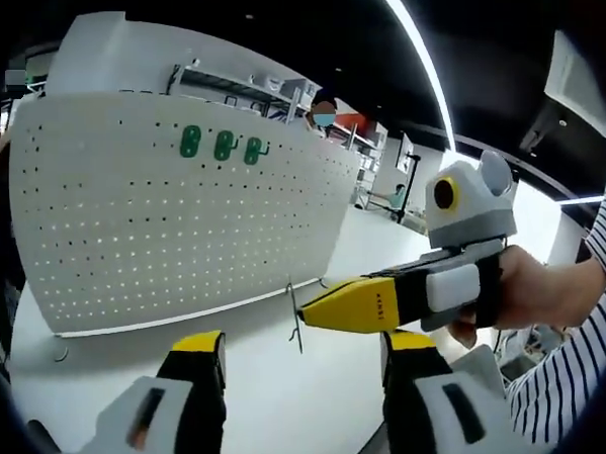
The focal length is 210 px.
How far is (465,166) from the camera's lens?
120 millimetres

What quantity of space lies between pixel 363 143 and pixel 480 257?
4.467 meters

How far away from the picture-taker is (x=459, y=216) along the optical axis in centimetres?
12.5

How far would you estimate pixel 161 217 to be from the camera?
253 mm

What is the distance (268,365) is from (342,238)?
0.807 meters

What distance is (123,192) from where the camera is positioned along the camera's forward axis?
0.656ft

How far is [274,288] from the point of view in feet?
1.619

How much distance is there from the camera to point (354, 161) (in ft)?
1.688

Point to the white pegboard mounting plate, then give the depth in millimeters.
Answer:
[169, 221], 264 millimeters

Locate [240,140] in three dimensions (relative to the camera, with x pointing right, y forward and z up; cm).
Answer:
(-9.4, 29.3, 13.1)

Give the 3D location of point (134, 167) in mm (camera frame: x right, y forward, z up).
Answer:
(-212, 199, 76)

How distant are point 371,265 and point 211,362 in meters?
0.805

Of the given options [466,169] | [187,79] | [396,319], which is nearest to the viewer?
[396,319]

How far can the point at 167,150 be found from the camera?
8.81 inches

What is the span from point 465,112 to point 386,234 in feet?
11.004

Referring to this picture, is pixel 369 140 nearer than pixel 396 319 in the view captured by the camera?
No

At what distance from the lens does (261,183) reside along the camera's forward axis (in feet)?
1.158

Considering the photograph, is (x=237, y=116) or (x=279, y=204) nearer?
(x=237, y=116)
